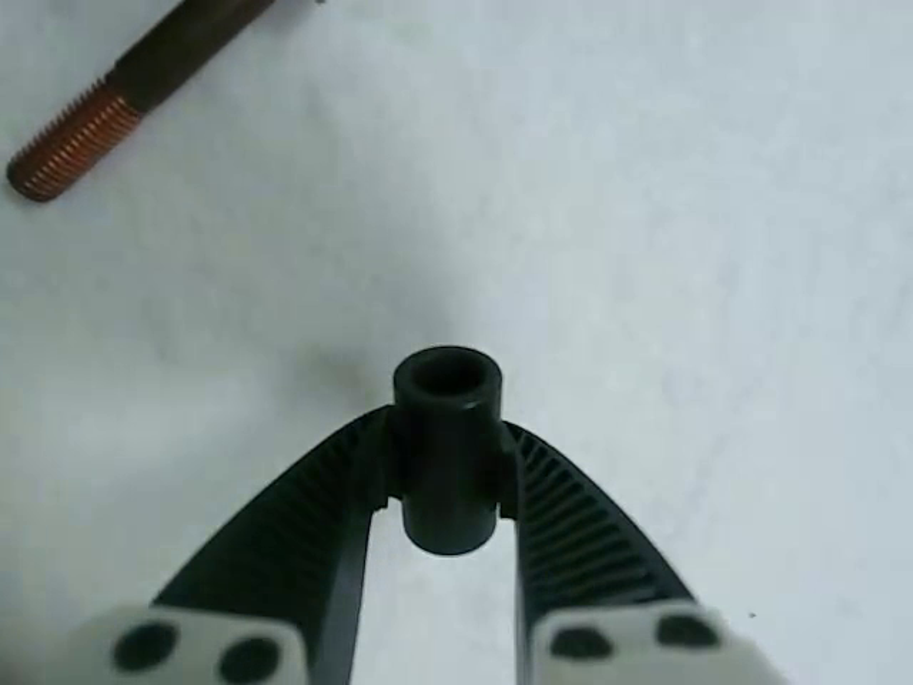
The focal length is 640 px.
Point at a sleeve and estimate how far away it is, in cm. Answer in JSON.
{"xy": [447, 453], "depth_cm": 11.7}
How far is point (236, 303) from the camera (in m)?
0.14
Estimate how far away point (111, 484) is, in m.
0.15
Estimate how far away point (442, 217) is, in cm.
14.3
